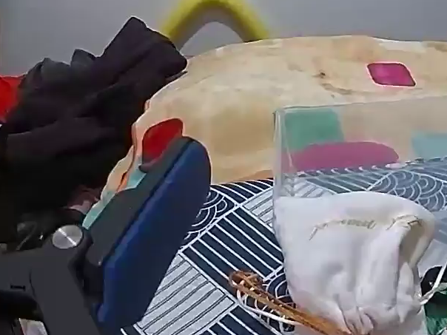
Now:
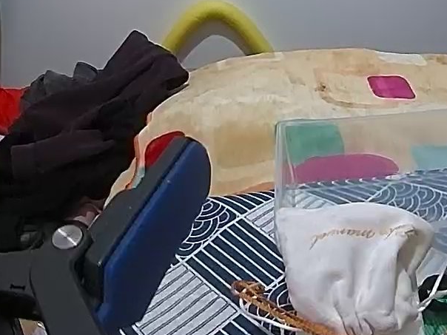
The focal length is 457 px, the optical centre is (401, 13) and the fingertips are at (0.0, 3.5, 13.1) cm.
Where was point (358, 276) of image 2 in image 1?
[360, 268]
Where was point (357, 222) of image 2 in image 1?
[358, 213]
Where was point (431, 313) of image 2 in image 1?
[433, 305]
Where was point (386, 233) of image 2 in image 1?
[388, 223]
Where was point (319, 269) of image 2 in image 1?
[319, 260]
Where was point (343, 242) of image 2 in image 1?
[343, 232]
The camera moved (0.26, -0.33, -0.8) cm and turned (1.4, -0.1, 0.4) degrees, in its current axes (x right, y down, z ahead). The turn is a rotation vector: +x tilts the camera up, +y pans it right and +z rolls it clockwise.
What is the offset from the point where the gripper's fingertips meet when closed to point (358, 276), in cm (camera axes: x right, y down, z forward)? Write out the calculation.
Same point in image 1: (360, 268)
Lens distortion: too large to triangulate
Depth by eye ~ 22.1 cm
Right of the camera ~ -2.3 cm
Down from the camera ~ 14.5 cm
Offset = (right, down, depth) - fingertips = (-2.3, 14.5, 22.1) - (0.0, 3.5, 13.1) = (-2.3, 11.0, 9.0) cm
If I closed now, would that point be between the fingertips? no
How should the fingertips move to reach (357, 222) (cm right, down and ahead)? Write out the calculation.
Same point in image 1: (358, 213)
Lens distortion: too large to triangulate
Depth by eye ~ 25.1 cm
Right of the camera ~ -2.6 cm
Down from the camera ~ 12.5 cm
Offset = (right, down, depth) - fingertips = (-2.6, 12.5, 25.1) - (0.0, 3.5, 13.1) = (-2.6, 9.0, 12.0) cm
If I closed now, would that point be between the fingertips? no
